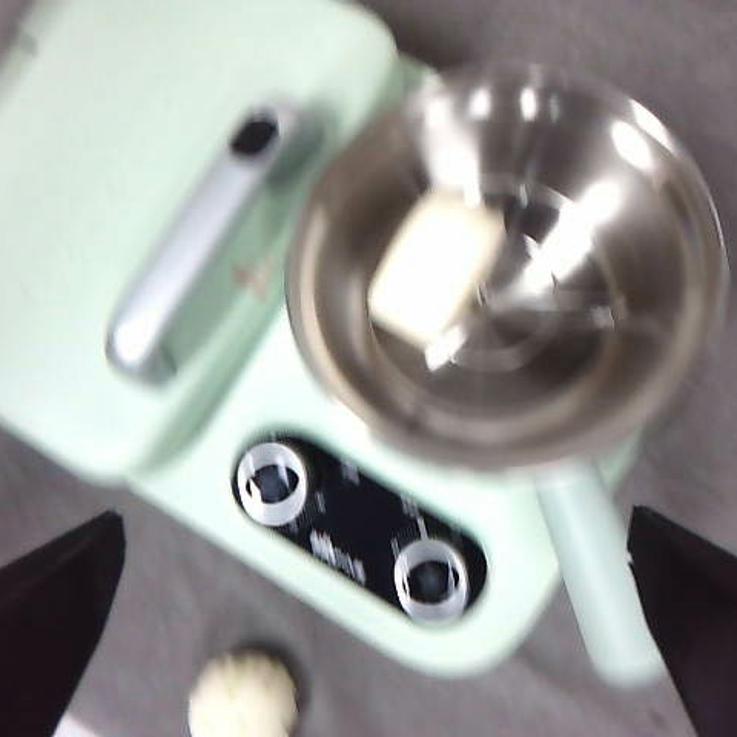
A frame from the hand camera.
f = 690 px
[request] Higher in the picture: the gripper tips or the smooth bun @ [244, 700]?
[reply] The gripper tips.
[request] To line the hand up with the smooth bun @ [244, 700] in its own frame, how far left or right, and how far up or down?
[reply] Left: 2.7 in and down: 8.5 in.
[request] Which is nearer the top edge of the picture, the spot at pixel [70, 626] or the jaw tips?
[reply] The jaw tips.
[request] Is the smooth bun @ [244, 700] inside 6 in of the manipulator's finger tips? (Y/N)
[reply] N.
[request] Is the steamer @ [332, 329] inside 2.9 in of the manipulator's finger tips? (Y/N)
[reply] N.
